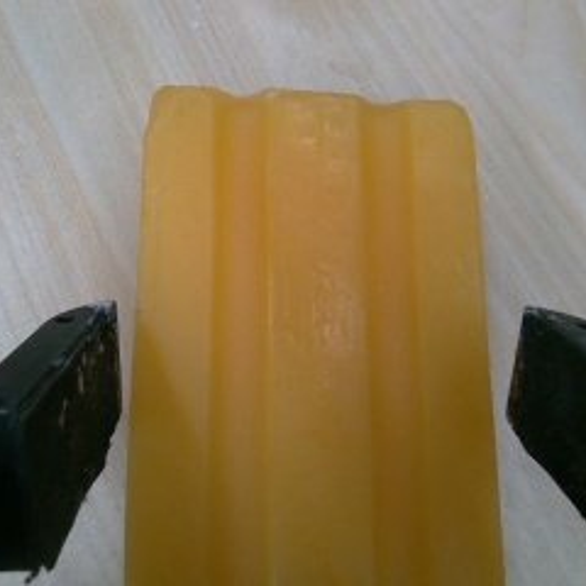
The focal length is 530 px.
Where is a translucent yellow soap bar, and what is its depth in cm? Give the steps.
Position in the image: (311, 472)
Opposite edges: (135, 336), (484, 336)
Size in pixels = 484 - 135 = 349 px
Actual size ≈ 7.1 cm
Distance from the camera = focal length * actual size / size in pixels = 530 * 7.1 / 349 = 10.8 cm
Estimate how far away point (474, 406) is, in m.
0.107
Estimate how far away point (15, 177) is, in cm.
13.4
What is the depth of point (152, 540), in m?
0.097
